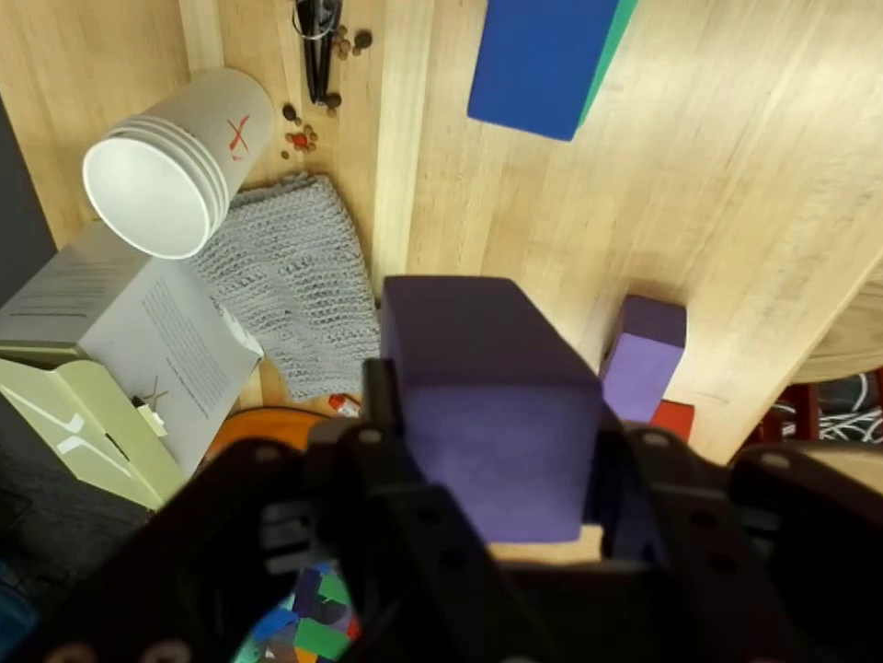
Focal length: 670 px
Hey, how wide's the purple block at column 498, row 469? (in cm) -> Side to side, the width of the purple block at column 498, row 469 is about 4.0 centimeters.
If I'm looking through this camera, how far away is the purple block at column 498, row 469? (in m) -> Along the camera's viewing axis, the purple block at column 498, row 469 is 0.131 meters out.
